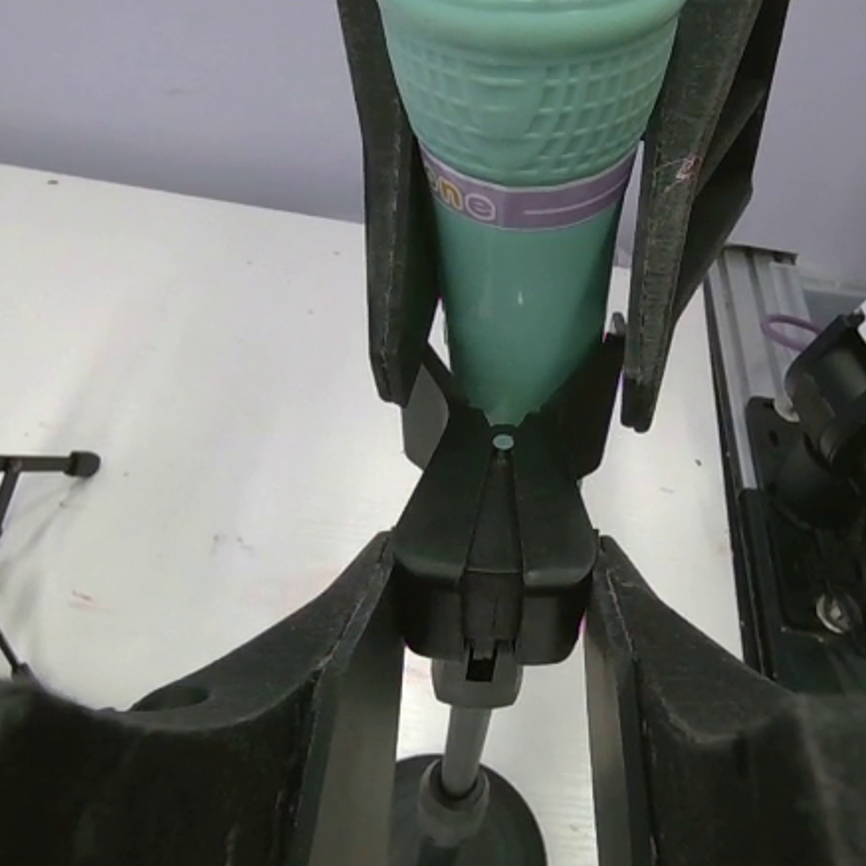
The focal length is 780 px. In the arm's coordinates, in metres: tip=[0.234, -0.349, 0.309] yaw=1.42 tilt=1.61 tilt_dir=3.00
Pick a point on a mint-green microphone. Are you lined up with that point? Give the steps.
Mint-green microphone: pixel (526, 74)
Going straight down, the gripper lands at: (501, 556)
Offset right in the picture: about -0.005 m (measured parallel to the ground, though from here the point appears right of the landing spot)
Offset up in the picture: about 0.020 m
Picture right, in the arm's axes = (cos(yaw), sin(yaw)) = (cos(1.42), sin(1.42)) = (0.150, 0.989)
Picture up, in the arm's axes = (-sin(yaw), cos(yaw)) = (-0.989, 0.150)
Move = offset right * picture right + offset up * picture up = -0.005 * (0.150, 0.989) + 0.020 * (-0.989, 0.150) = (-0.021, -0.002) m
Target = tip + move = (0.234, -0.349) + (-0.021, -0.002) = (0.213, -0.351) m
Length of the move = sqrt((-0.021)^2 + (-0.002)^2) = 0.021 m
Lined up (within 0.02 m)? 0.021 >= 0.02, so no
